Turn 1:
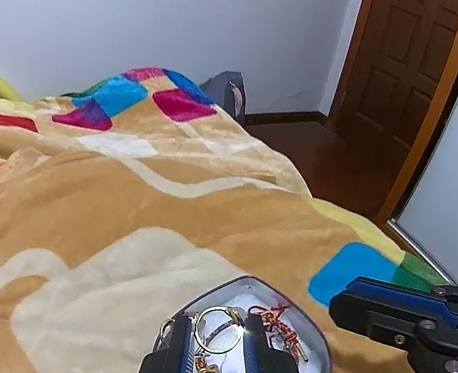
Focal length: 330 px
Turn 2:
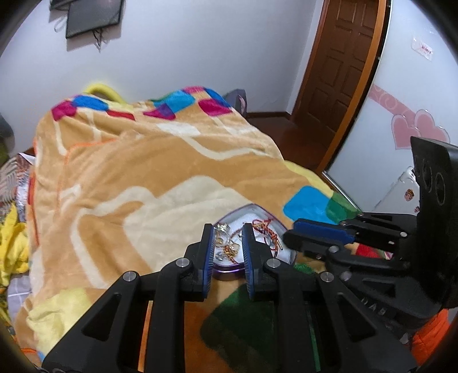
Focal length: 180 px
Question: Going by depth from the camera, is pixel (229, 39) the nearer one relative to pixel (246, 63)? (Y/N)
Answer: Y.

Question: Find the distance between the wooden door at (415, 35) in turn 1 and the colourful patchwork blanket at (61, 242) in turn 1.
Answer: They're about 1981mm apart.

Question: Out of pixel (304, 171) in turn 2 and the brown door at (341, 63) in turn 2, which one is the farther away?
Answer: It would be the brown door at (341, 63) in turn 2.

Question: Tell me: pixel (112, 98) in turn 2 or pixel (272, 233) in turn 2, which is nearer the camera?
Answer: I'd say pixel (272, 233) in turn 2.

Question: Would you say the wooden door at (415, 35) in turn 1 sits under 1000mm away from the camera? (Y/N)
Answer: N.

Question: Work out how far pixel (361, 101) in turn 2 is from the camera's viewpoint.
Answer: Roughly 776mm.

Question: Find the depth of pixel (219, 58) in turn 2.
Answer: Somewhere near 1221mm.

